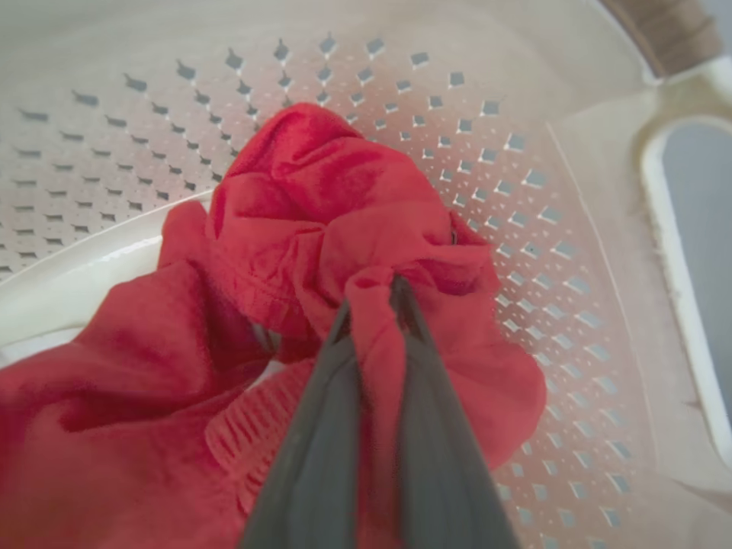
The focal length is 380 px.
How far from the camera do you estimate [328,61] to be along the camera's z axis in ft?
0.367

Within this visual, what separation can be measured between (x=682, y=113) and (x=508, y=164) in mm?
55

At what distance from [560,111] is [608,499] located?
140 millimetres

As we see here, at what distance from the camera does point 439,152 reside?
0.491 ft

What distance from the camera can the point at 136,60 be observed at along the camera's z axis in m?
0.092

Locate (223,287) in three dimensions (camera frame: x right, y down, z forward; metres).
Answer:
(-0.056, 0.005, 0.150)

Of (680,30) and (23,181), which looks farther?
(23,181)

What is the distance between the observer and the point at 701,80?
7.0 centimetres

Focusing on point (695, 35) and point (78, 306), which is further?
point (78, 306)

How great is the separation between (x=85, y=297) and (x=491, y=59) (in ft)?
0.694

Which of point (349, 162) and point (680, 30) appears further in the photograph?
point (349, 162)

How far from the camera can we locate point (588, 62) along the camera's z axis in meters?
0.083

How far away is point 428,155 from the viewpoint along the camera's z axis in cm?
15.6

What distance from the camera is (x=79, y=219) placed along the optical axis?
170 mm

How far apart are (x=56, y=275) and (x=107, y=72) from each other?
0.141m

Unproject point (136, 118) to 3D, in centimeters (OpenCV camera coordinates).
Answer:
(-7.0, -4.8, 11.6)

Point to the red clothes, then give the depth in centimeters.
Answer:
(329, 199), 13.7 centimeters

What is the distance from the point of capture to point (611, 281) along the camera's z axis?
4.51 inches
